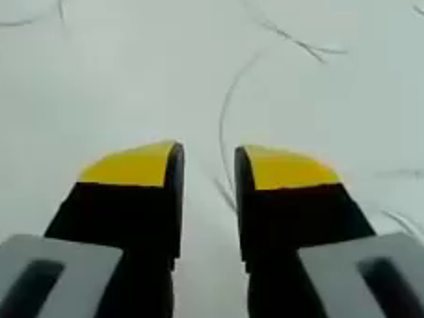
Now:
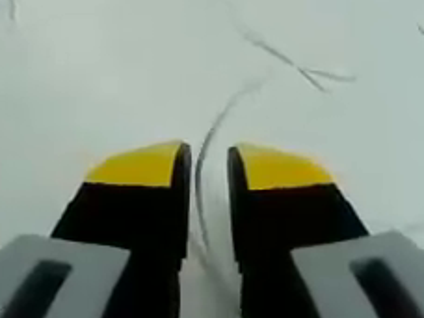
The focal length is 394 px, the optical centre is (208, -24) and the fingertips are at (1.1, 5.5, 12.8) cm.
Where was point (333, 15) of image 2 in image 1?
[335, 1]
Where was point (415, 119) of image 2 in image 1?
[404, 87]
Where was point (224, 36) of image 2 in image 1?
[237, 25]
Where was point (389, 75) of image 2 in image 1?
[382, 50]
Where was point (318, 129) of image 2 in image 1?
[316, 97]
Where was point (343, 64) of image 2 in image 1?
[340, 39]
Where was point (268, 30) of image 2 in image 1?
[276, 17]
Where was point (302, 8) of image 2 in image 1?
out of view
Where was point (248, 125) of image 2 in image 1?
[253, 104]
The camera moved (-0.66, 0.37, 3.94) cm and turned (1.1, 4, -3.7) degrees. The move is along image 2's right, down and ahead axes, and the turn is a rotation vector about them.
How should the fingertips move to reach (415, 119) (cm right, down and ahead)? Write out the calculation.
Match in image 1: (404, 87)
Lens distortion: too large to triangulate
Estimated depth ≈ 15.8 cm
Right of the camera ≈ 9.7 cm
Down from the camera ≈ 6.8 cm
From the fingertips = (right, down, depth) − fingertips = (9.7, 6.8, 15.8) − (1.1, 5.5, 12.8) = (8.6, 1.3, 3.0) cm
Between the fingers? no
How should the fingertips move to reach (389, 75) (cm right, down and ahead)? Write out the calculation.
Match in image 1: (382, 50)
Lens distortion: noticeable, but triangulation still works here
Without the rotation = (382, 50) rotated by (-1.1, -4, 3.7) degrees = (346, 66)
Disparity in x = 346 − 389 = -43 px
Pixels from centre = 346 − 208 = 138 px
Depth = (focal length × move right − pixels from centre × move ahead) / disparity = (394 × (-0.66) − 138 × 3.94) / (-43) = (-260.04 − 543.72) / (-43) = -803.76 / (-43) = 18.7 cm
Right of the camera ≈ 9.5 cm
Down from the camera ≈ 5.2 cm
From the fingertips = (right, down, depth) − fingertips = (9.5, 5.2, 18.7) − (1.1, 5.5, 12.8) = (8.4, -0.3, 5.9) cm
Between the fingers? no
